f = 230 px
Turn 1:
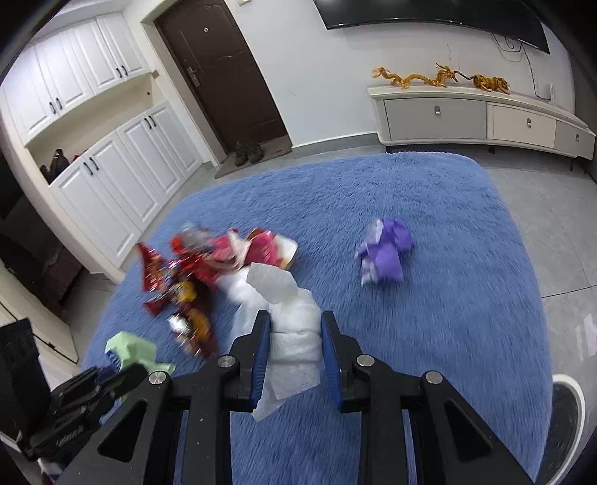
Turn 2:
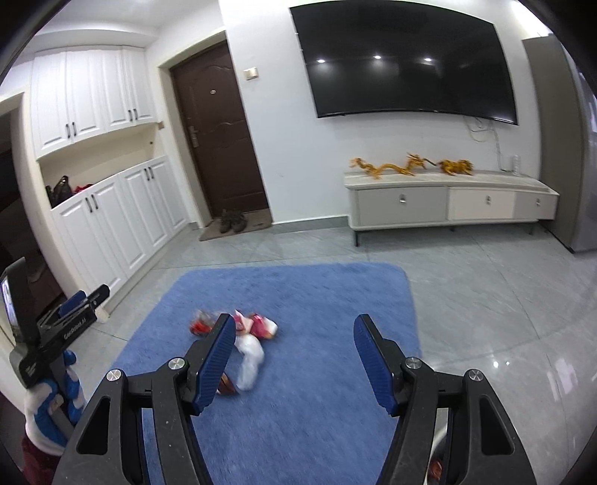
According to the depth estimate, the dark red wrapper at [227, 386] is 28.8 cm from the camera.
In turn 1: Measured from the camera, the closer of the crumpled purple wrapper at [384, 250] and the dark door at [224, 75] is the crumpled purple wrapper.
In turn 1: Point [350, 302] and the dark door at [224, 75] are 236.3 cm apart.
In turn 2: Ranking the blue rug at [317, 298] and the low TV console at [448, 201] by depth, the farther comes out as the low TV console.
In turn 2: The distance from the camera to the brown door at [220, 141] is 208.7 cm.
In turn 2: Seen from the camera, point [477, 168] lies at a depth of 119.6 cm.
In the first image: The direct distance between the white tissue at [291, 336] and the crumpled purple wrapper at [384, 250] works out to 9.1 cm.
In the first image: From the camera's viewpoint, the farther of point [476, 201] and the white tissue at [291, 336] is point [476, 201].
